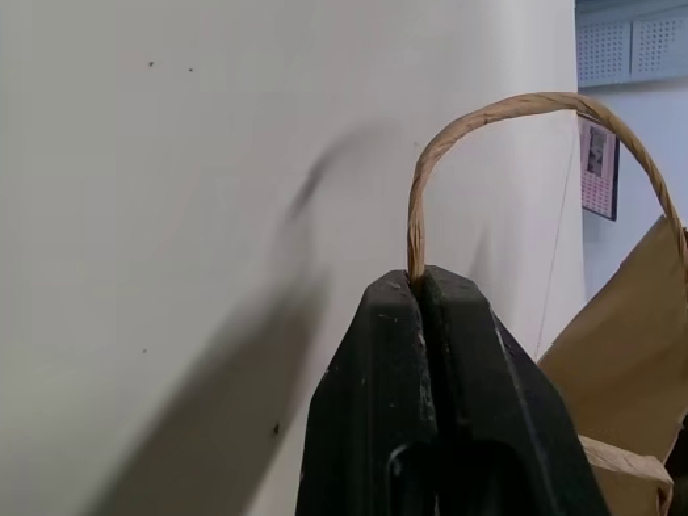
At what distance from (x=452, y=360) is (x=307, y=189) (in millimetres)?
54

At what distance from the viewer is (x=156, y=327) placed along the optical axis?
0.079 metres

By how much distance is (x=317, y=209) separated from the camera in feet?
0.368

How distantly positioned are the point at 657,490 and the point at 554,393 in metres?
0.046

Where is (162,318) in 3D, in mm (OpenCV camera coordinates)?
(-27, 9, 79)

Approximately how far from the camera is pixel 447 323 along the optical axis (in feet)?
0.240

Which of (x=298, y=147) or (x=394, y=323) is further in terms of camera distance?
(x=298, y=147)

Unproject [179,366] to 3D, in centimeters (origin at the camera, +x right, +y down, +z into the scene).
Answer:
(-2.6, 1.7, 8.2)

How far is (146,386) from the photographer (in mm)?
78

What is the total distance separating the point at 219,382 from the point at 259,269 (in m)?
0.021

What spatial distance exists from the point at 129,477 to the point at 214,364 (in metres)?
0.020

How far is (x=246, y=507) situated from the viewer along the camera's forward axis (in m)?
0.094

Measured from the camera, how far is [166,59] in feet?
0.257

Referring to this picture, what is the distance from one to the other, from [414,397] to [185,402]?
40 mm

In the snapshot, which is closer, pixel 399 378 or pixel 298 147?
pixel 399 378

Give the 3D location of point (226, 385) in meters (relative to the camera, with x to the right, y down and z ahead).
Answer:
(-0.020, 0.022, 0.090)

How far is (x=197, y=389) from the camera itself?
85 millimetres

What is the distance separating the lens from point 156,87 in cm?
7.7

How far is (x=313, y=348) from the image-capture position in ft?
0.368
